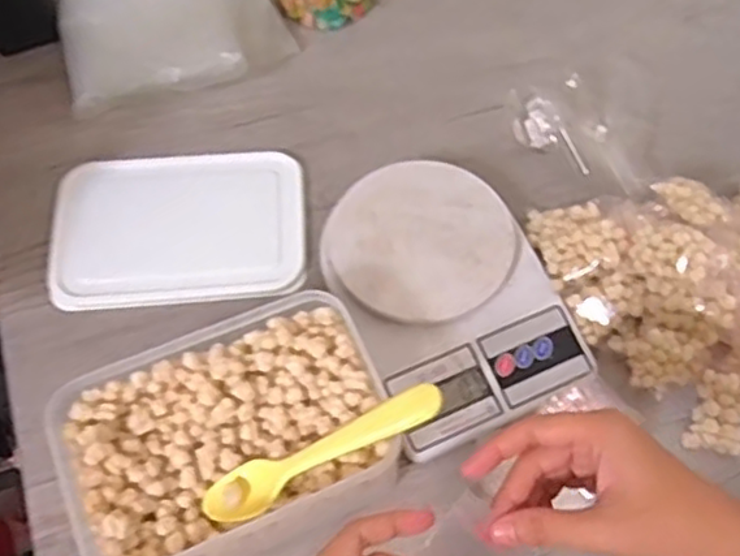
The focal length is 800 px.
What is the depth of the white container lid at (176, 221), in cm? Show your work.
Edge pixels: (49, 238), (307, 222)
True size across the line of sight ≈ 19.7 cm
Apparent size = sqrt((307 - 49)^2 + (238 - 222)^2) = 258 px
Depth = focal length * true size / apparent size = 800 * 19.7 / 258 = 61.1 cm
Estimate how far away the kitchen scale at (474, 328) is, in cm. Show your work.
Edge pixels: (377, 168), (504, 424)
True size across the line of sight ≈ 20.9 cm
Apparent size = sqrt((504 - 377)^2 + (424 - 168)^2) = 286 px
Depth = focal length * true size / apparent size = 800 * 20.9 / 286 = 58.5 cm
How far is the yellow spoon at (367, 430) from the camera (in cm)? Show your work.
Edge pixels: (205, 515), (438, 386)
True size across the line of sight ≈ 15.6 cm
Apparent size = sqrt((438 - 205)^2 + (515 - 386)^2) = 266 px
Depth = focal length * true size / apparent size = 800 * 15.6 / 266 = 46.9 cm
